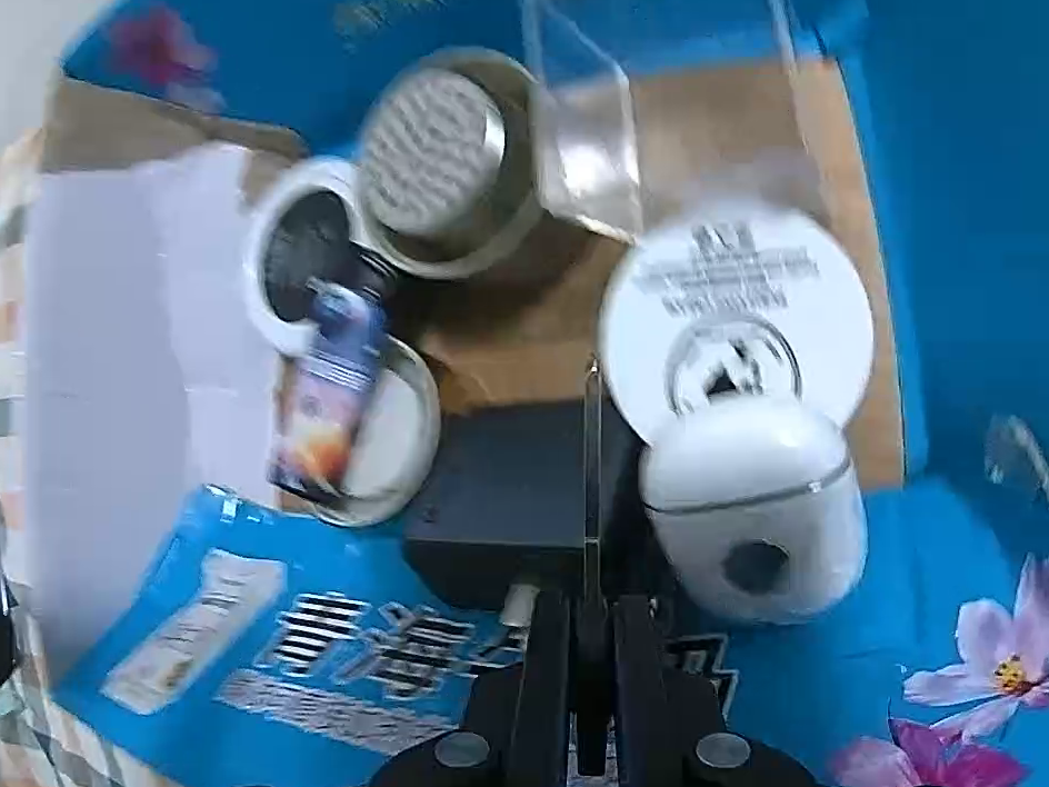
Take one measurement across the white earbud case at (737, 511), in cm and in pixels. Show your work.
Physical size ≈ 4.3 cm
Endpoints: (655, 534), (856, 480)
Apparent size = √((856 − 655)² + (534 − 480)²) = 208 px
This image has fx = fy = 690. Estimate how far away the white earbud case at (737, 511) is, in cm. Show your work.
Distance from the camera = focal length × physical size / apparent size = 690 × 4.3 / 208 = 14.3 cm
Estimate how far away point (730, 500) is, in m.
0.134
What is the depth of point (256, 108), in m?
0.227
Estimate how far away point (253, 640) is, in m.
0.179
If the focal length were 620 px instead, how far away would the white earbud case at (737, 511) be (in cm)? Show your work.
Distance from the camera = focal length × physical size / apparent size = 620 × 4.3 / 208 = 12.8 cm
